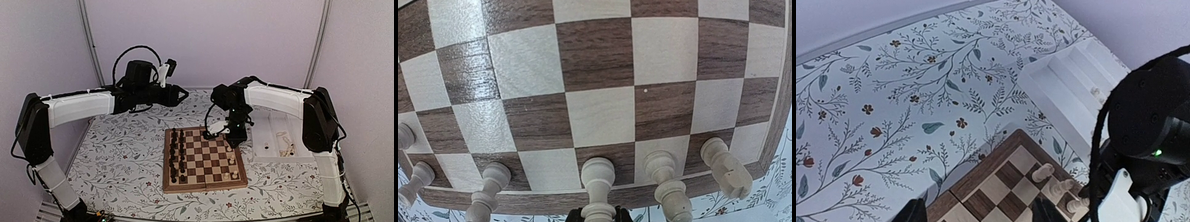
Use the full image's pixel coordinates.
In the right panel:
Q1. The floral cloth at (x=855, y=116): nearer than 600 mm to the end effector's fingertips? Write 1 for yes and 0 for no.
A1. 1

